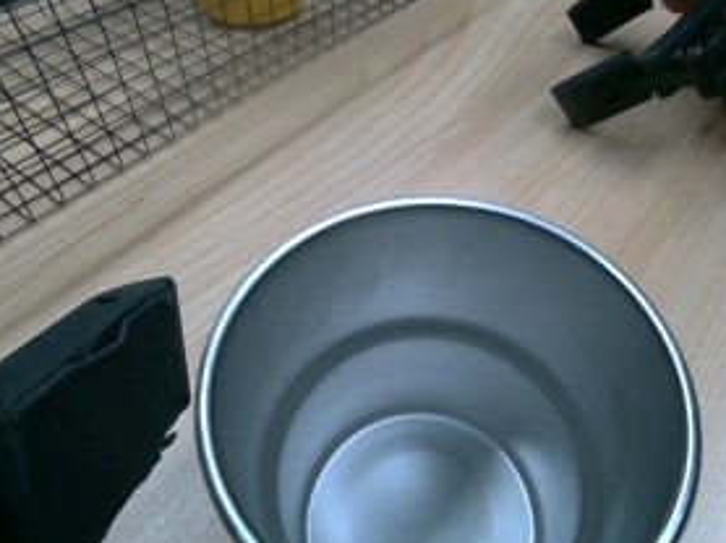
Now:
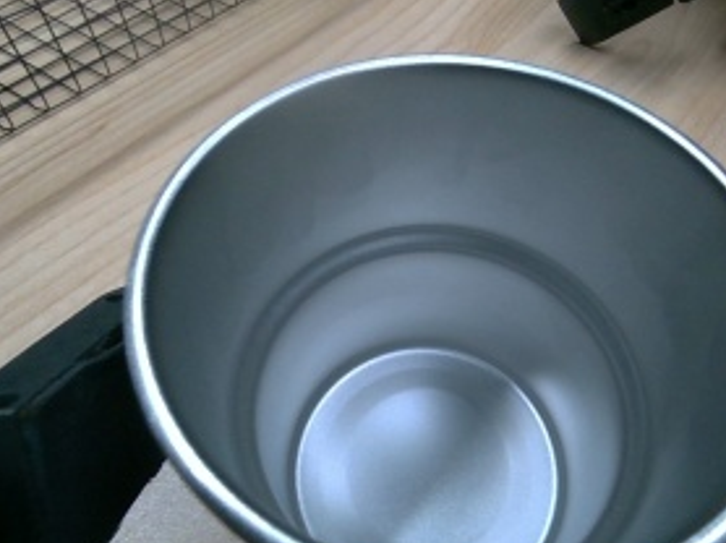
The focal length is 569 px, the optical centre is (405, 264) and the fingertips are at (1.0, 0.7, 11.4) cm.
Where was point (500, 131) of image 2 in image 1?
[482, 253]
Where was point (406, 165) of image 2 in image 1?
[406, 276]
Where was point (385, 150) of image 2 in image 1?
[390, 265]
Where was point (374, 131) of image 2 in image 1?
[382, 252]
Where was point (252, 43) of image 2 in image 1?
[275, 121]
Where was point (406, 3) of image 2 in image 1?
[414, 85]
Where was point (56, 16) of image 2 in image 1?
[99, 97]
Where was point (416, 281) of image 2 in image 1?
[415, 360]
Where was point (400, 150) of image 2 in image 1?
[402, 265]
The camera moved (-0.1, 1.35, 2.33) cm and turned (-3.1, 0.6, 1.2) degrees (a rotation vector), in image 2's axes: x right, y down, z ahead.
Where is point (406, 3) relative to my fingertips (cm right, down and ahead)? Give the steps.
Same point in image 1: (414, 85)
Lens distortion: small
With the camera's turn undone = (414, 85) rotated by (3.1, -0.6, -1.2) degrees = (404, 50)
Shift in y = 50 - 3 = 47 px
Pixels from centre = 50 - 264 = -214 px
Depth = (focal length × move down - pixels from centre × move ahead) / shift = (569 × 1.35 - (-214) × 2.33) / 47 = (768.15 - (-498.62)) / 47 = 1266.77 / 47 = 27.0 cm
Right of the camera = (x - centre x) × depth / focal length = (406 - 405) × 27.0 / 569 = 0.0 cm
Down from the camera = (y - centre y) × depth / focal length = (3 - 264) × 27.0 / 569 = -12.4 cm
From the fingertips = (right, down, depth) - fingertips = (0.0, -12.4, 27.0) - (1.0, 0.7, 11.4) = (-1.0, -13.1, 15.6) cm
If I closed now, would that point be between the fingertips? no
